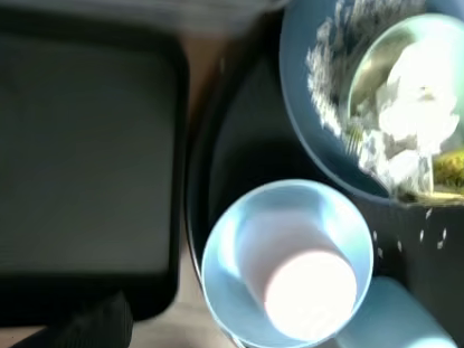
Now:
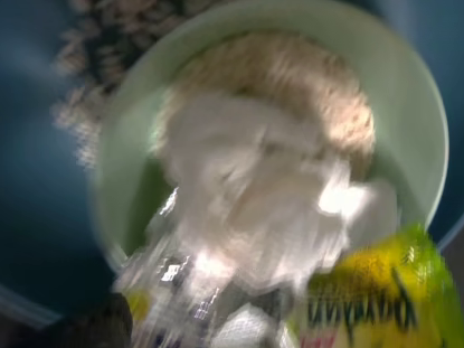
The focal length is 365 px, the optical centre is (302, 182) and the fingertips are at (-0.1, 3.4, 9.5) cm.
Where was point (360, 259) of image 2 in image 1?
[447, 158]
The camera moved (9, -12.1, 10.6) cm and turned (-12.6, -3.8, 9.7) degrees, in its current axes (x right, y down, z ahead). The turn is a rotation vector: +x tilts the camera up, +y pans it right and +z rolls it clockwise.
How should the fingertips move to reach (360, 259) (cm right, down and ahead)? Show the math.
Same point in image 1: (447, 158)
Lens distortion: small
With the camera's turn undone = (447, 158) rotated by (12.6, 3.8, -9.7) degrees = (470, 44)
Disparity in y = 44 - 259 = -215 px
Pixels from centre = 44 - 182 = -138 px
Depth = (focal length * move down - pixels from centre * move ahead) / disparity = (365 * (-12.1) - (-138) * 10.6) / (-215) = (-4416.5 - (-1462.8)) / (-215) = -2953.7 / (-215) = 13.7 cm
Right of the camera = (x - centre x) * depth / focal length = (360 - 302) * 13.7 / 365 = 2.2 cm
Down from the camera = (y - centre y) * depth / focal length = (259 - 182) * 13.7 / 365 = 2.9 cm
From the fingertips = (right, down, depth) - fingertips = (2.2, 2.9, 13.7) - (-0.1, 3.4, 9.5) = (2.3, -0.5, 4.2) cm
If I closed now, would that point be between the fingertips? no
